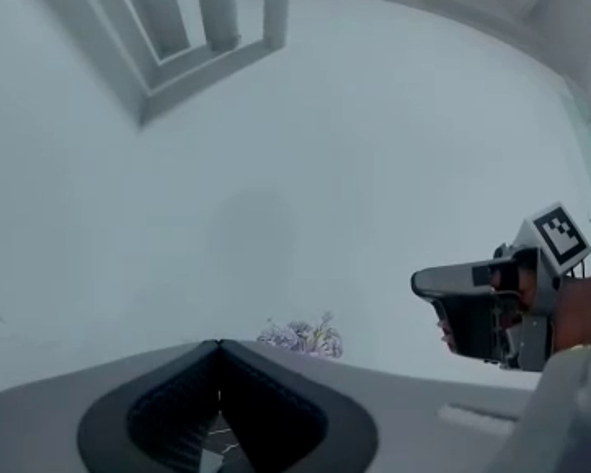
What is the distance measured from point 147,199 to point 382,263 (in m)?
0.778

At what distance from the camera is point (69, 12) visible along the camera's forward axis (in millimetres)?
279

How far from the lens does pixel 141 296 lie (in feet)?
2.116

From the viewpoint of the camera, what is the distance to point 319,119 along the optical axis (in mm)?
844

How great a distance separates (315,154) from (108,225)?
71.7 cm

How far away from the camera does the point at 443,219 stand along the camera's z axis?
0.841 meters

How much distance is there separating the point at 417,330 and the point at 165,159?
993 mm

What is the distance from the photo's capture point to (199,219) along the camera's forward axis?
717mm

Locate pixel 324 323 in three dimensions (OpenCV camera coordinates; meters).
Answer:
(0.067, 0.189, 0.540)

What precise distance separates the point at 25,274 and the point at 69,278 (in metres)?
0.147

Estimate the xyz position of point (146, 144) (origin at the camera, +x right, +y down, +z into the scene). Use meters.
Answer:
(-0.521, -0.337, 0.734)

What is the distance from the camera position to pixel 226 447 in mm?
433

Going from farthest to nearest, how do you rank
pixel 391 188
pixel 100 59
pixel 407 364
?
pixel 391 188
pixel 407 364
pixel 100 59

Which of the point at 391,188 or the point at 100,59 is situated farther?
the point at 391,188

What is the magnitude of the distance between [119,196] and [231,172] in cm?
39.0

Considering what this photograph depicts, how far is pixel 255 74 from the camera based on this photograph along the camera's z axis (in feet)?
2.791

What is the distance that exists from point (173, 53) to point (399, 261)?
3.986ft

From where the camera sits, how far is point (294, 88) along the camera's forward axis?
859 millimetres

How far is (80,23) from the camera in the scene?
1.081 ft

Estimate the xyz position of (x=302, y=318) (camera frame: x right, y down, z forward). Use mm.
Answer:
(27, 238, 713)

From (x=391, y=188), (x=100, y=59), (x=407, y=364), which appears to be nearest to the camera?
(x=100, y=59)

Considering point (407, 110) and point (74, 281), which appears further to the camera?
point (407, 110)

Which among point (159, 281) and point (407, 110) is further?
point (407, 110)
